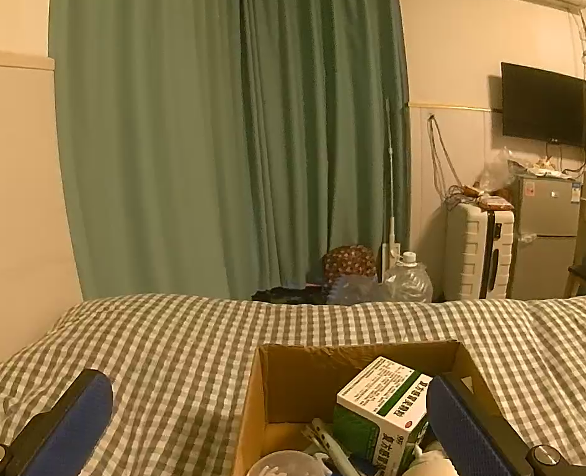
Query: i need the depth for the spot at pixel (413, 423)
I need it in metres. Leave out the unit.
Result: 0.27
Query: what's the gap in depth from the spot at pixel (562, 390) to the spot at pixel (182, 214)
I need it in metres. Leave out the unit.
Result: 0.88
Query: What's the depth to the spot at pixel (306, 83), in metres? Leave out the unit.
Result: 2.17
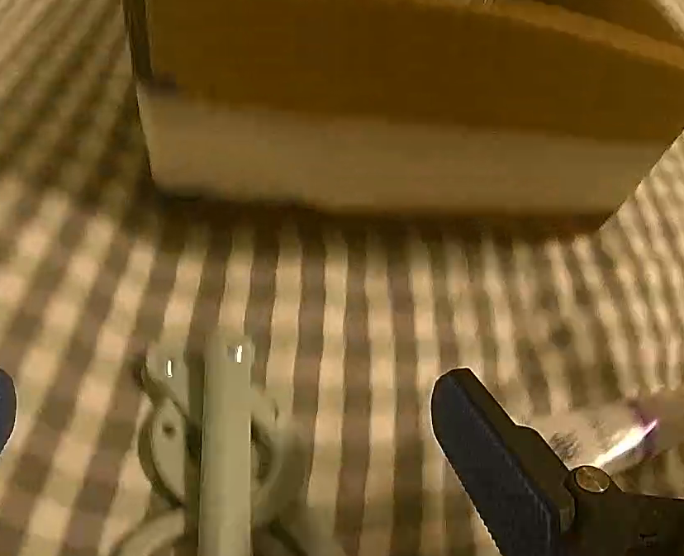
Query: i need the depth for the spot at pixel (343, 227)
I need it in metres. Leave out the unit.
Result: 0.20
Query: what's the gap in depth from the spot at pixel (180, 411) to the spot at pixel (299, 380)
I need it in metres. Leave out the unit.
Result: 0.03
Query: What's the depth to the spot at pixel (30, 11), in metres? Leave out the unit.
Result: 0.24
